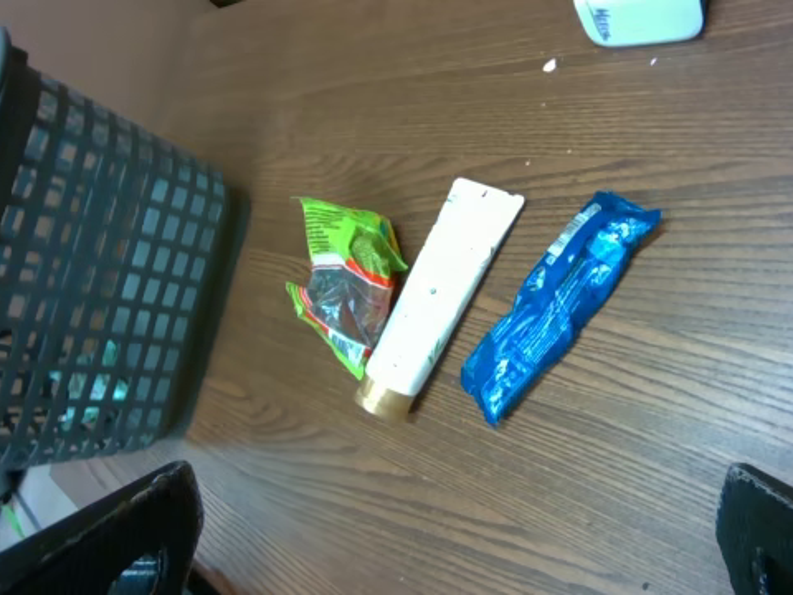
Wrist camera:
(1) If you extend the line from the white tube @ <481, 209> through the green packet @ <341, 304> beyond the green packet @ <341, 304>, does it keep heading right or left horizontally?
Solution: left
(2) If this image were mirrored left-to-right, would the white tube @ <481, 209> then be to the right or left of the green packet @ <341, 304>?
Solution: left
